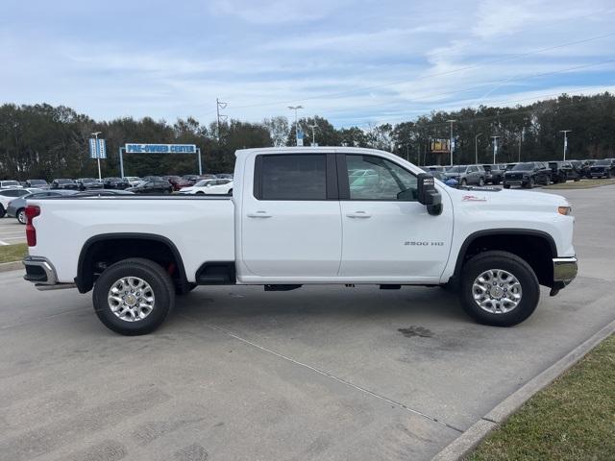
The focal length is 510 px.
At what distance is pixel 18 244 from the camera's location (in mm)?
12656

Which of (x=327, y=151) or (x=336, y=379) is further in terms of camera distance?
(x=327, y=151)

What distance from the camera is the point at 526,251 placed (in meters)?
5.69

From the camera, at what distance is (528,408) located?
345 cm

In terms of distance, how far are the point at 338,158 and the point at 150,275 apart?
230 cm

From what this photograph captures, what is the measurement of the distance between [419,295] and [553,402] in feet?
11.0

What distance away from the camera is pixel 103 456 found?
123 inches

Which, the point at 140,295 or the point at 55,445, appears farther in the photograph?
the point at 140,295

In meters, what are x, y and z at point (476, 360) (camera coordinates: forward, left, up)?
(4.54, -1.49, -1.15)

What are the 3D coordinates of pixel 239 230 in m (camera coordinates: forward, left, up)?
(5.23, 0.69, 0.00)

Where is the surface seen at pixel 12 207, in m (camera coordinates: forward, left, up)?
(22.36, 12.91, 0.99)

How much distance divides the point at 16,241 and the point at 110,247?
11070 millimetres

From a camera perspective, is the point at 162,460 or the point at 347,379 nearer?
the point at 162,460

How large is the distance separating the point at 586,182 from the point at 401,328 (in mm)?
38782

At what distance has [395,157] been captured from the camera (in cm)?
538

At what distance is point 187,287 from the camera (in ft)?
20.4

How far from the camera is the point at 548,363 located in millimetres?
4418

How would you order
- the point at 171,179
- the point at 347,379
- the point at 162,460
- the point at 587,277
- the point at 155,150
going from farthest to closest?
the point at 155,150
the point at 171,179
the point at 587,277
the point at 347,379
the point at 162,460

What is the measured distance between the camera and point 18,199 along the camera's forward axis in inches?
893

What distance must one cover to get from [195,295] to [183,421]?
12.0 feet

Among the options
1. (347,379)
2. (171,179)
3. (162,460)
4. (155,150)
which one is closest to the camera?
(162,460)

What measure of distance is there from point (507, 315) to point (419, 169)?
179 cm

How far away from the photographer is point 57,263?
528cm
